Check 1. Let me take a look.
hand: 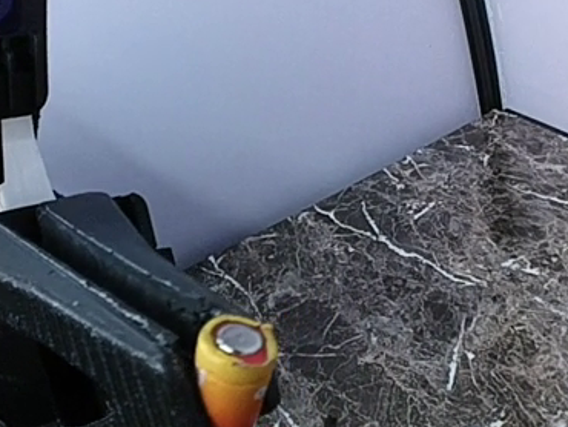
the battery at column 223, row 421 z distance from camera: 7 centimeters.
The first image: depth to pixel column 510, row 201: 61 centimeters.
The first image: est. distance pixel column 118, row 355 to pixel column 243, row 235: 71 centimeters.
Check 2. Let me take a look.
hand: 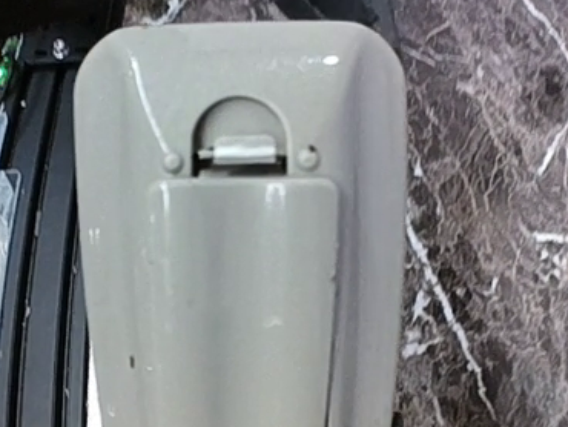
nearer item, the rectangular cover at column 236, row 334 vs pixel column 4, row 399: The rectangular cover at column 236, row 334.
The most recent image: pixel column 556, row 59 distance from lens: 43 centimeters.
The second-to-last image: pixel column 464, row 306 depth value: 50 centimeters.
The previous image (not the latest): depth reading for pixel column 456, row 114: 85 centimeters.
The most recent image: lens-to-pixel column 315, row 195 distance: 7 centimeters.
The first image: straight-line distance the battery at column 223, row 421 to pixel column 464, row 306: 48 centimeters.
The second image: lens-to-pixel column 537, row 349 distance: 31 centimeters.
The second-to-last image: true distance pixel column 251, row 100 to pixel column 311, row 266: 24 centimeters.
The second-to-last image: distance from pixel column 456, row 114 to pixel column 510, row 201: 28 centimeters.
